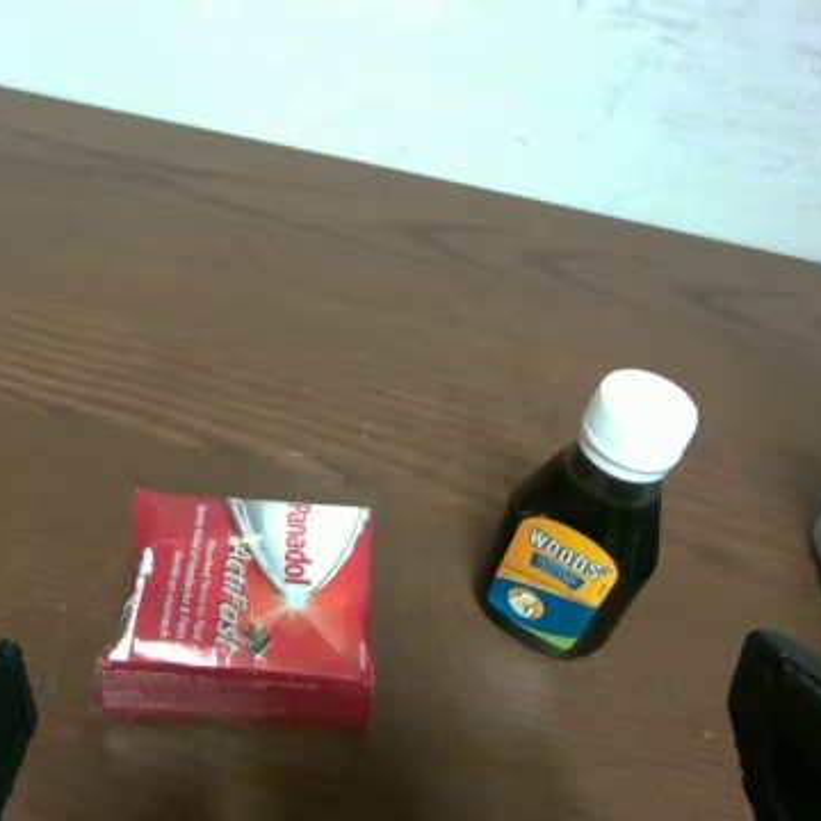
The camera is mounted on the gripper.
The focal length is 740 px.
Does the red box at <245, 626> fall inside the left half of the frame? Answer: Yes
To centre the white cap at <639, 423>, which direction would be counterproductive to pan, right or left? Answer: Left
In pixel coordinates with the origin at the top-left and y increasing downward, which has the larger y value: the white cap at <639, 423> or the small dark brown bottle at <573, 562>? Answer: The small dark brown bottle
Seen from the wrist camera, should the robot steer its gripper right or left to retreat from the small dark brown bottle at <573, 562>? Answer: Left
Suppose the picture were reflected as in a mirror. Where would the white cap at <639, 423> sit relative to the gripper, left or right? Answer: Left
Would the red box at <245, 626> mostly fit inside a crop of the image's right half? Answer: No
